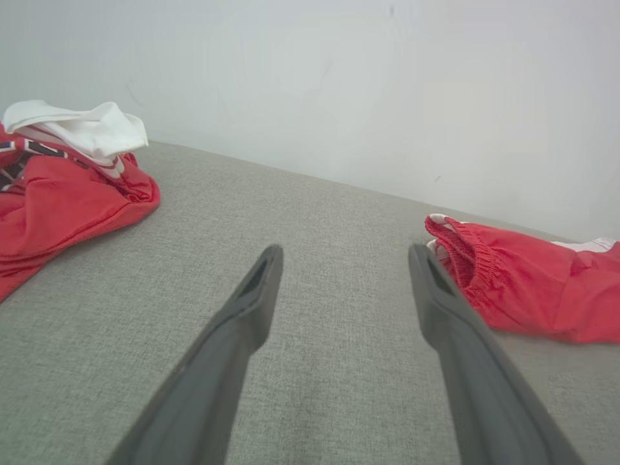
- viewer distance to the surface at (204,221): 0.30 m
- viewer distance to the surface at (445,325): 0.07 m
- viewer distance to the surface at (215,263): 0.26 m
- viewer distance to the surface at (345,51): 0.53 m
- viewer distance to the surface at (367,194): 0.44 m
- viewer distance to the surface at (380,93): 0.55 m
